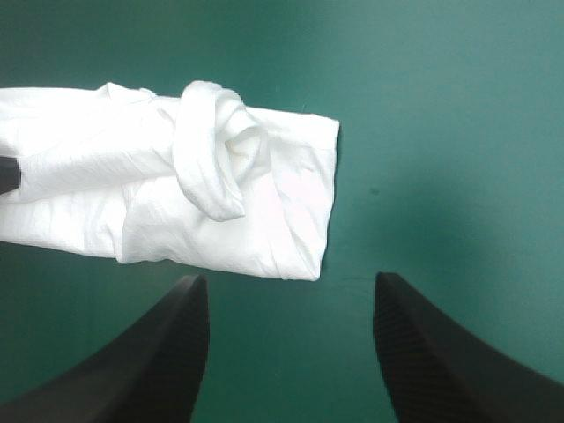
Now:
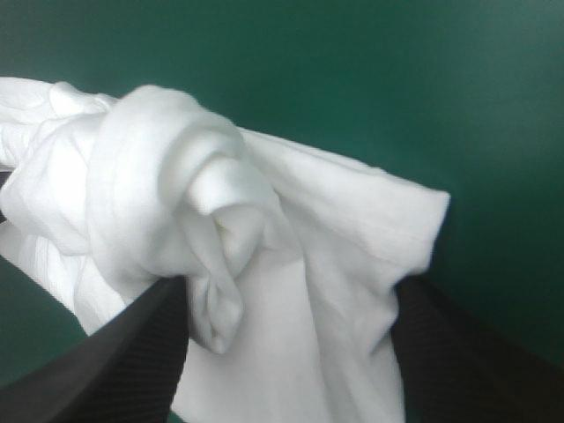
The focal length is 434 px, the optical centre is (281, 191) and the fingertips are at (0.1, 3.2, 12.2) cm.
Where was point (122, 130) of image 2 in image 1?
[194, 100]
